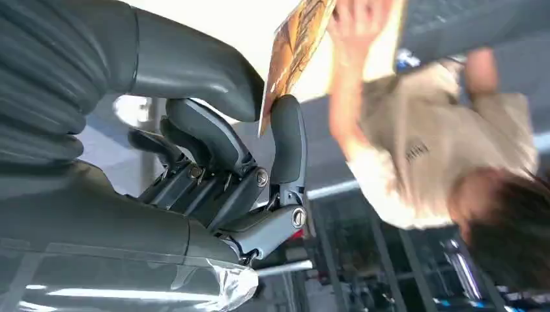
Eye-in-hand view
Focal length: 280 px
Q1. Looking at this photo, what's the depth of pixel column 445, row 155? (in centimeters) Format: JSON
A1. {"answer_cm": 71.2}

Q2. Determine whether pixel column 358, row 154 or pixel column 426, row 104 is closer to the camera. Format: JSON
A2. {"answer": "pixel column 358, row 154"}

Q3. Looking at this photo, would you say pixel column 373, row 58 is nearer to the camera than pixel column 379, row 188? Format: JSON
A3. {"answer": true}

Q4. Please give distance of pixel column 432, row 132 from pixel column 390, row 177. (in centimeters) Format: JSON
A4. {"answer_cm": 18.2}

Q5. distance from camera to pixel column 432, row 132? (in centimeters) Format: JSON
A5. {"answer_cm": 74.2}

Q6. Checking: how far is pixel column 445, row 155 from pixel column 373, row 58? (in centimeters) Format: JSON
A6. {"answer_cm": 35.4}

Q7. Determine whether pixel column 390, row 177 is positioned at a distance of less than 100cm from the camera. Format: JSON
A7. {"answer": true}

